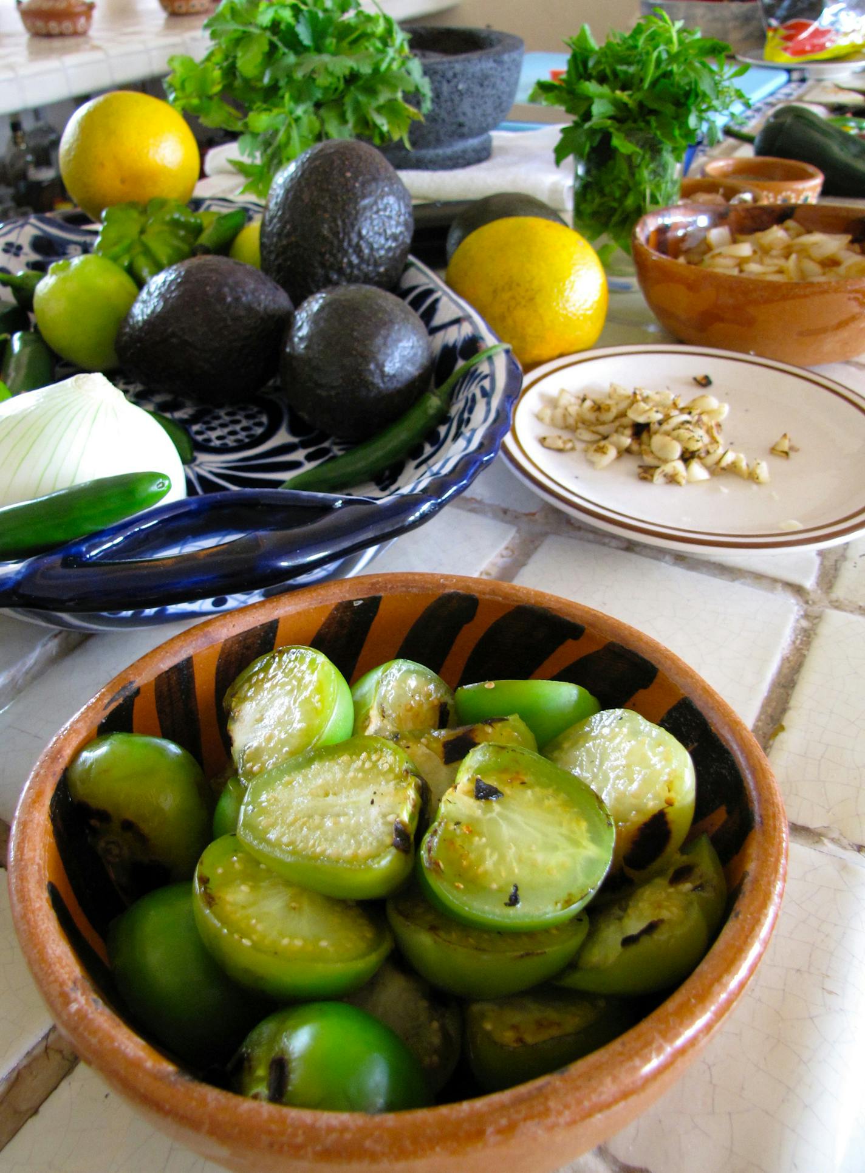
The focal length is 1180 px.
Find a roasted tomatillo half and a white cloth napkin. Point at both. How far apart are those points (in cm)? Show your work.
Roasted tomatillo half: pixel (479, 950), depth ≈ 29.5 cm
White cloth napkin: pixel (464, 182), depth ≈ 82.4 cm
Gap across the image ≈ 37.5 cm
Depth gap = 82.4 − 29.5 = 52.9 cm
Total distance = √(gap across the image² + depth gap²) = √(37.5² + 52.9²) = 64.8 cm
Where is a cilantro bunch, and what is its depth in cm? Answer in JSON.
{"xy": [638, 118], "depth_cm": 70.9}
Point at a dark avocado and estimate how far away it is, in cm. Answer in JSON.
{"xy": [206, 331], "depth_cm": 53.6}
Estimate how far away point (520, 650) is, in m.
0.372
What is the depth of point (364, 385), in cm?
51.0
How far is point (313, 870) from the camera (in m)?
0.301
